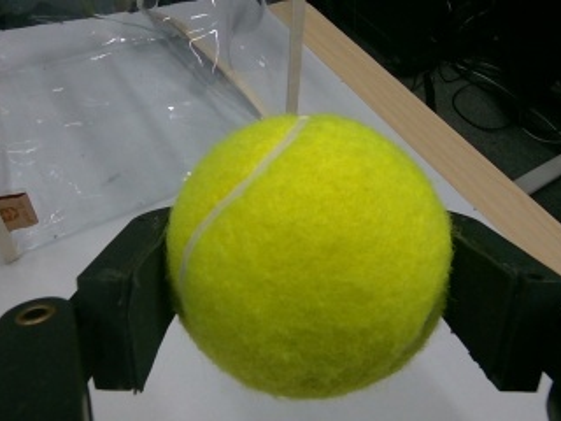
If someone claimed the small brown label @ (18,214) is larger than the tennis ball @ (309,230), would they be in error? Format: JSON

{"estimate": "yes"}

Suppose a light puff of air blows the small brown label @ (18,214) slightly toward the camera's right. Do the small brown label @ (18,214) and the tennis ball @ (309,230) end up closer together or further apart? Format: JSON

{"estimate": "closer together"}

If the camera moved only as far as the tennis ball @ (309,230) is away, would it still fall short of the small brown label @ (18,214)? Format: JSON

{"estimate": "yes"}

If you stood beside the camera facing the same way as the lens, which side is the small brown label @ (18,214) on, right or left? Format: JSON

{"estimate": "left"}

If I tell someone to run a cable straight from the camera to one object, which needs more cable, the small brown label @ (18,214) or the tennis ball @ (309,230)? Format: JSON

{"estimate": "the small brown label"}

